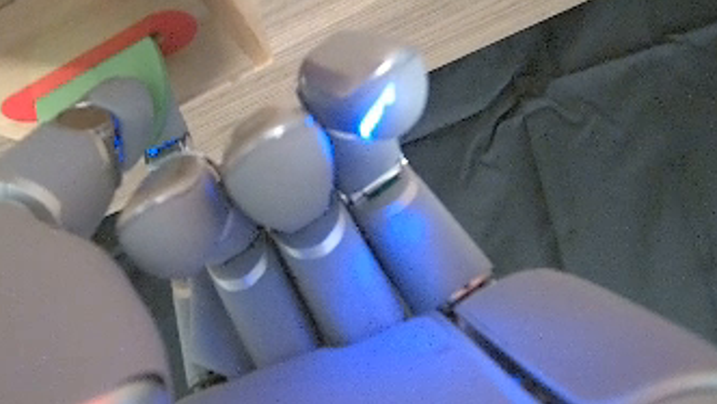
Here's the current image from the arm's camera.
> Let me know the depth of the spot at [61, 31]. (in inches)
4.1
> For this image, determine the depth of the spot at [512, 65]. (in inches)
20.4
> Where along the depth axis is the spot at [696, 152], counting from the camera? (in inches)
19.8
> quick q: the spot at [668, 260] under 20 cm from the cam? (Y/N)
N
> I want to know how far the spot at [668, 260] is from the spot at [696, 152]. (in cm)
8.9
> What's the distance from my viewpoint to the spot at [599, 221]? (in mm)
503
